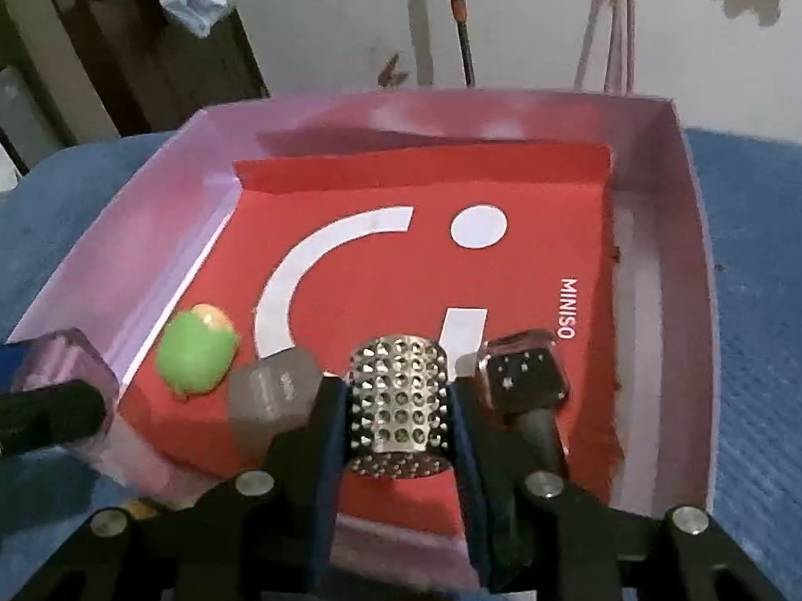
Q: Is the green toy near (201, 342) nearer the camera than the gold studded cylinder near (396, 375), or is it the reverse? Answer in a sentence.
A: Of the two, the green toy near (201, 342) and the gold studded cylinder near (396, 375), the one nearest the camera is the gold studded cylinder.
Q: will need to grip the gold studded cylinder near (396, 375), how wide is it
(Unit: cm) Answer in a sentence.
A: Edge to edge, the gold studded cylinder near (396, 375) spans 2.3 cm.
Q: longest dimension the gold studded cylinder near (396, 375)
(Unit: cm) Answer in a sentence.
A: Judging from the image, the gold studded cylinder near (396, 375) is about 3.6 cm long.
